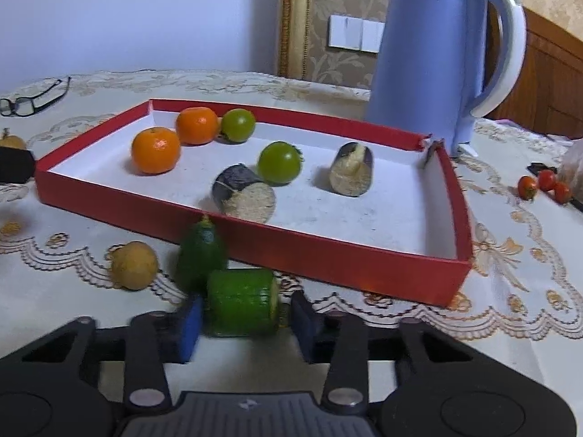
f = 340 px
Which way, left or right, would the yellowish round fruit at (133, 267) travel in the picture if someone kicked it straight at the green tomato at (279, 161)?
Answer:
Right
If a pointer landed on the green tomato at (279, 161) when it was meant for the yellowish round fruit at (133, 267), which direction would correct it, left or right?
Answer:
Left
If you swept your gaze across the photo from one side edge to the other, which edge, left or right, should you start from to reach the dark green fruit at (204, 253) as early as possible?
Answer:
Left
